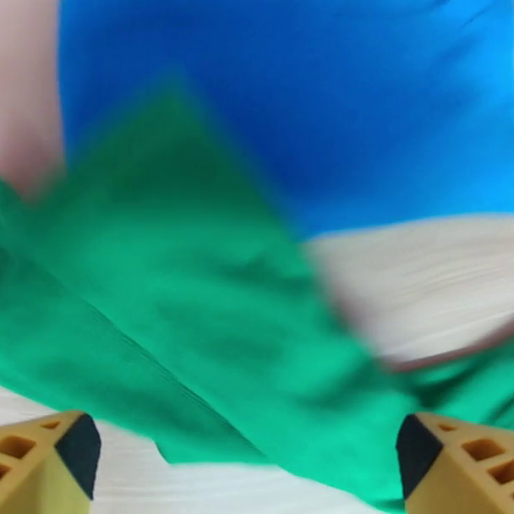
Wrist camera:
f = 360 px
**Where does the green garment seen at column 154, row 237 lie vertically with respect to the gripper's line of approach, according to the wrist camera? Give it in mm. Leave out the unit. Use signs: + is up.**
39

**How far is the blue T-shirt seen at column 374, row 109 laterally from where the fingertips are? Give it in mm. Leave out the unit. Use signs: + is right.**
48

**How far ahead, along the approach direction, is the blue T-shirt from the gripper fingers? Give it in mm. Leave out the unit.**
75

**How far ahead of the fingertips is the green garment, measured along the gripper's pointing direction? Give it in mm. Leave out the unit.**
49

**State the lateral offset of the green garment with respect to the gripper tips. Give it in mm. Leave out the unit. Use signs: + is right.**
-32

